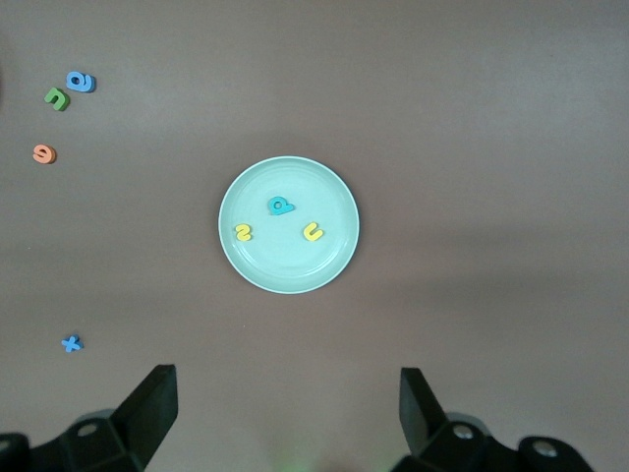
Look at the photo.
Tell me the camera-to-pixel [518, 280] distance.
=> ~0.581 m
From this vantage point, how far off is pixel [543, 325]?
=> ~0.597 m
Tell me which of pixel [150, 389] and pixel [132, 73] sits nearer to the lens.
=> pixel [150, 389]
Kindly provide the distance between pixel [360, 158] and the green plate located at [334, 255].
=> ~0.144 m
